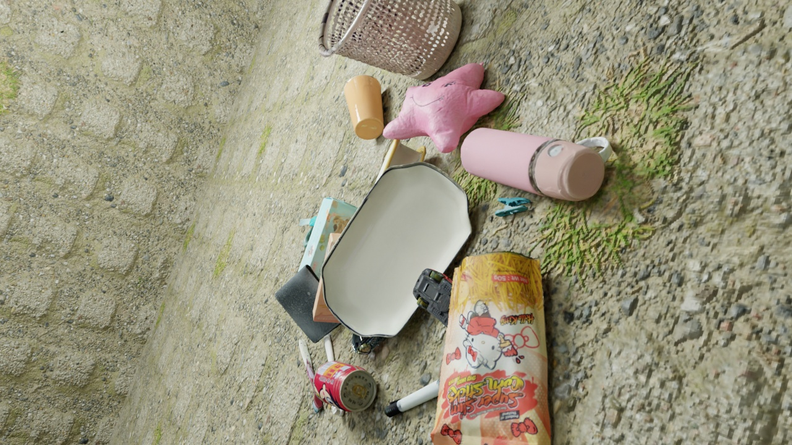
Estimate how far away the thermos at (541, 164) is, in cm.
66.7
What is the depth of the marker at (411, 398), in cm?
74.1
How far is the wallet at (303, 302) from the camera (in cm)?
101.2
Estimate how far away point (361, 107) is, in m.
1.108
